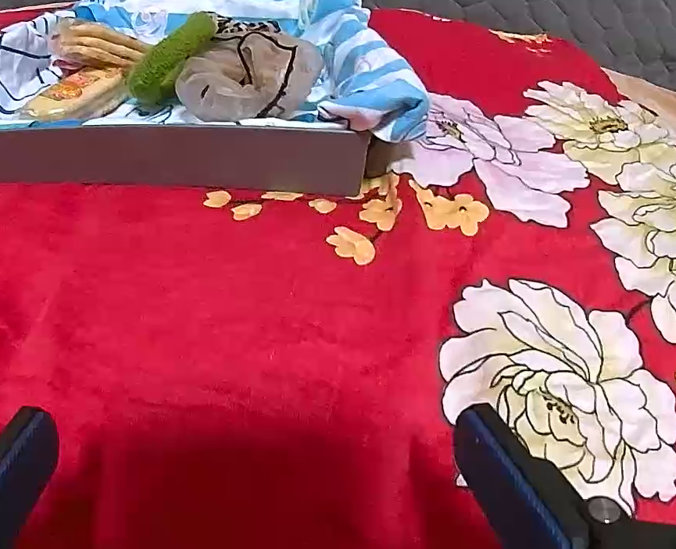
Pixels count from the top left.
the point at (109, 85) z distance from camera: 28.3 centimeters.
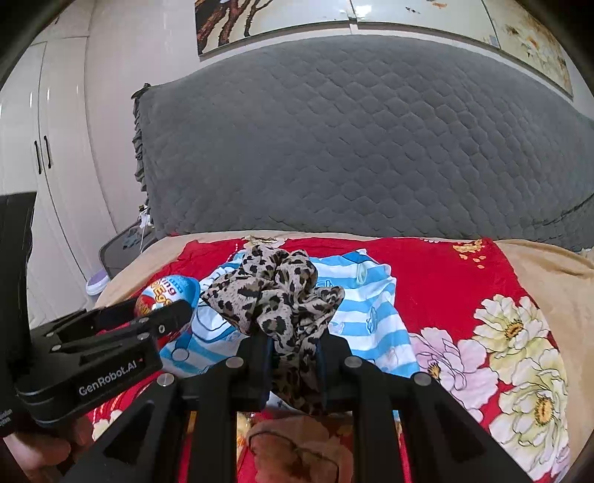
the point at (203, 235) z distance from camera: 67.5 centimeters.
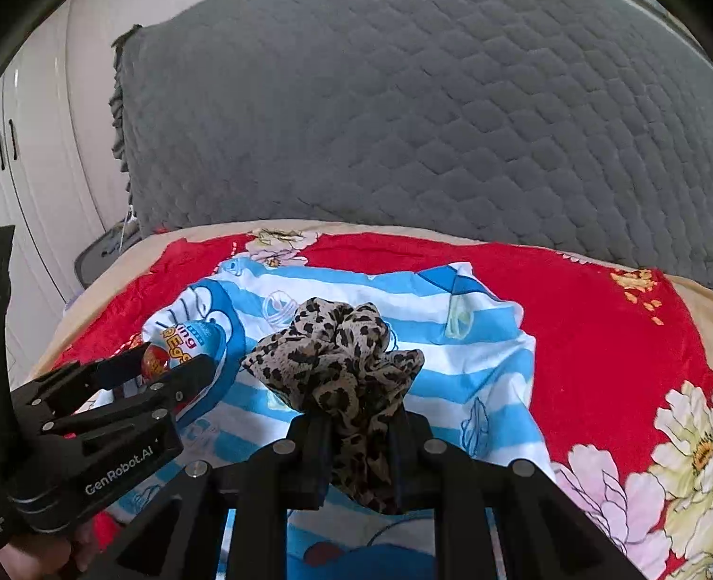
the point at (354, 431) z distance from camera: 8.8 centimeters.
